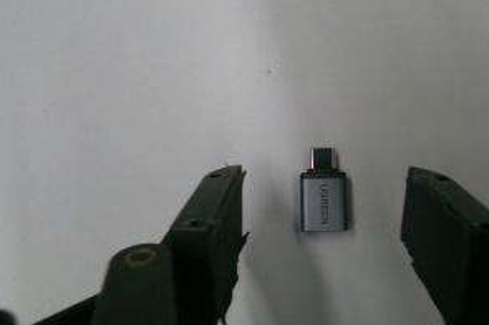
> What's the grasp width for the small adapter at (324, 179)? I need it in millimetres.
14 millimetres
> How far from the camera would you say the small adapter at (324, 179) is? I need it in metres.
0.112 metres
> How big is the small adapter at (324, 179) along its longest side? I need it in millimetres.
26 millimetres
